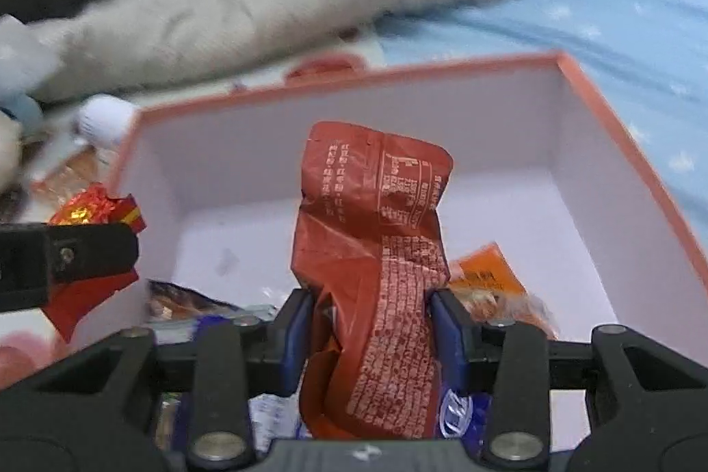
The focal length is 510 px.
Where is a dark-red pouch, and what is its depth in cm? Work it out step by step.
Pixel: (366, 241)
Edges: (298, 278), (442, 284)
Apparent size = √((442 − 298)² + (284 − 278)²) = 144 px
Actual size ≈ 4.3 cm
Distance = focal length × actual size ÷ apparent size = 510 × 4.3 ÷ 144 = 15.2 cm
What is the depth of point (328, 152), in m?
0.17
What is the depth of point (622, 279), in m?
0.31
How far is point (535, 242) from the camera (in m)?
0.38
